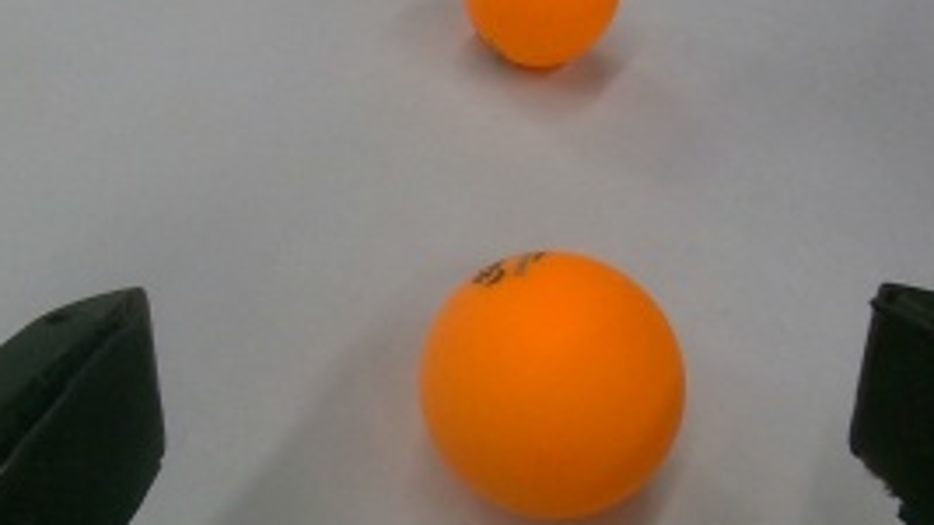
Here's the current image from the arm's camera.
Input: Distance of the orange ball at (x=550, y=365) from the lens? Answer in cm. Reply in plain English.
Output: The depth of the orange ball at (x=550, y=365) is 10.1 cm.
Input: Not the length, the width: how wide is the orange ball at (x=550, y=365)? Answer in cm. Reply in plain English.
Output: The orange ball at (x=550, y=365) is approximately 3.7 cm in width.
